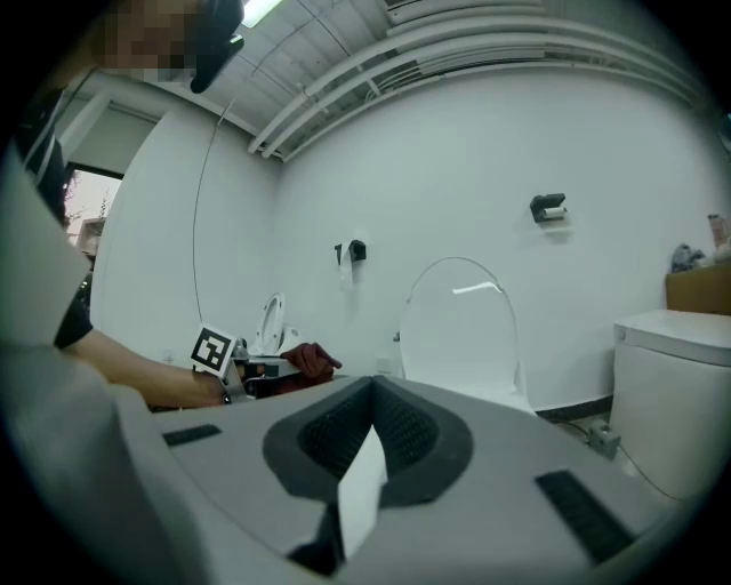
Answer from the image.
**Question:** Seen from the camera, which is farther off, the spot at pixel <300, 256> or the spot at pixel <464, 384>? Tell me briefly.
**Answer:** The spot at pixel <300, 256> is farther.

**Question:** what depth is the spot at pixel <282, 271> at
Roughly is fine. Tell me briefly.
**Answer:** The spot at pixel <282, 271> sits about 156 cm away.

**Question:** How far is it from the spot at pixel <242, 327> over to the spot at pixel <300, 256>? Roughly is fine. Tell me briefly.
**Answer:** Looks like 85 cm.

